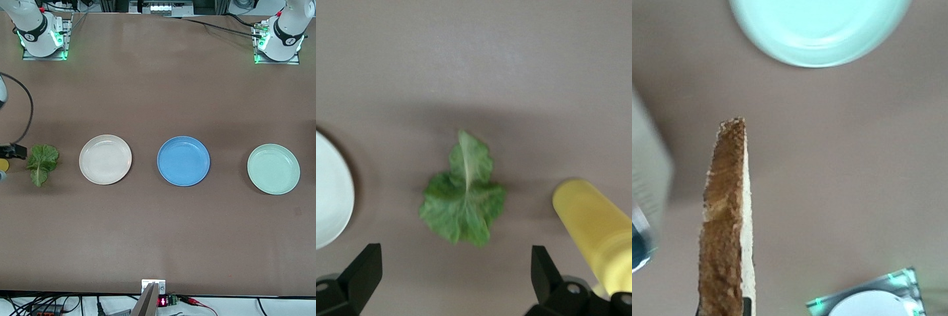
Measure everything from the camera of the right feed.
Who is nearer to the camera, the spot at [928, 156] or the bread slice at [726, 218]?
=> bread slice at [726, 218]
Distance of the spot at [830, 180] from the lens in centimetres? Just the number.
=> 57.9
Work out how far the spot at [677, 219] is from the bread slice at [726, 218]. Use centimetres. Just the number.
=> 46.0
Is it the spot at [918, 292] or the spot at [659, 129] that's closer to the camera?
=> spot at [659, 129]
